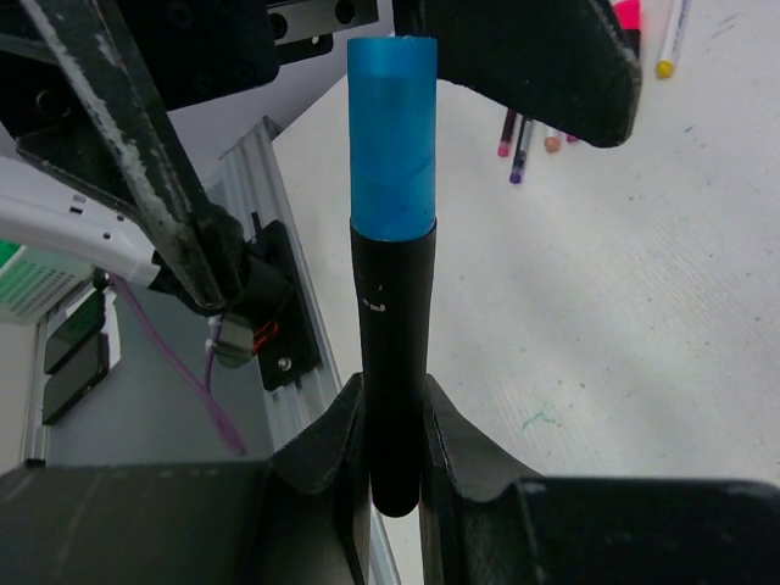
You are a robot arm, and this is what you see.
### 30 mm wide hole, the blue highlighter at (x=391, y=70) pass or not
Return a boolean.
true

### Find the depth of the blue highlighter at (x=391, y=70). No need to be exact.
69 mm

